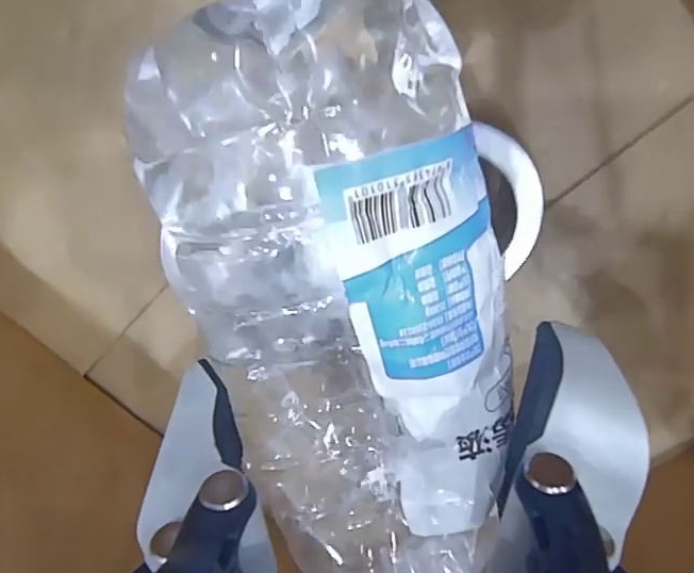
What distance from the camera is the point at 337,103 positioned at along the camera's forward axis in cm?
7.5

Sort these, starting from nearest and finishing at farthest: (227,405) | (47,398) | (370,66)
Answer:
1. (370,66)
2. (227,405)
3. (47,398)

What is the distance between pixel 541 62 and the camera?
142 millimetres

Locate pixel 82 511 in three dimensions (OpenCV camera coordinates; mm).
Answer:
(-89, 76, 174)

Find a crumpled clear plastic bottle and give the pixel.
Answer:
[329,220]

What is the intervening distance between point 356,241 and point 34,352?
6.64 inches

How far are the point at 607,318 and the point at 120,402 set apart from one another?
186 mm

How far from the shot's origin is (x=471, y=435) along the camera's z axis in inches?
3.67

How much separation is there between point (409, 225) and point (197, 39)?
40 mm

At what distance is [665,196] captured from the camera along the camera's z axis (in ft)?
0.490

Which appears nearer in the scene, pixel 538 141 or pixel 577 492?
pixel 577 492

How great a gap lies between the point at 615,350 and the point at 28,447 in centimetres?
20.0

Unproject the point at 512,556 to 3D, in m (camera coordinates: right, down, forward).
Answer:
(0.026, 0.044, 0.077)

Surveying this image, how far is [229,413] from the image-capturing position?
0.348 feet

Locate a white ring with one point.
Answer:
[524,194]

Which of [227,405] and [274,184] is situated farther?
[227,405]

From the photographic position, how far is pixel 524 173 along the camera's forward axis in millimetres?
141

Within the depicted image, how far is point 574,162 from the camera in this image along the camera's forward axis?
0.151 meters

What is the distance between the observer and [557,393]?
90mm
